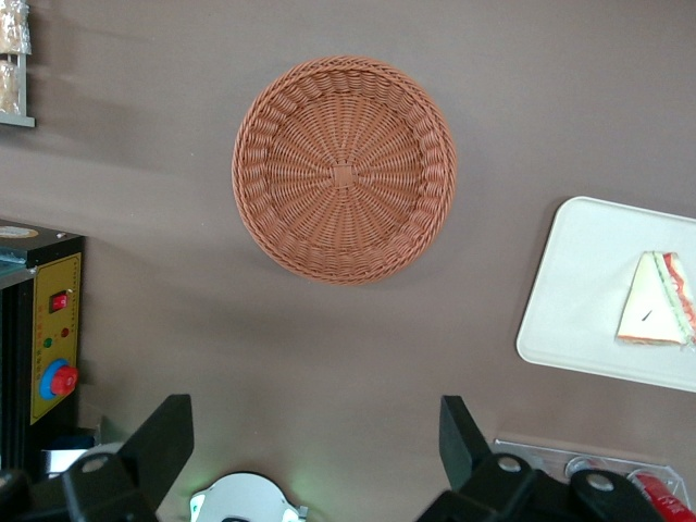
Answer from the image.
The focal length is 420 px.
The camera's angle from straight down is 13 degrees.
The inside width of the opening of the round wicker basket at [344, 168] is 28 centimetres.
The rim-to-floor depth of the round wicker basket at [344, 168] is 5 centimetres.
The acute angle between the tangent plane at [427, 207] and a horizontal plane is 55 degrees.
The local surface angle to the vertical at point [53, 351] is 3 degrees.
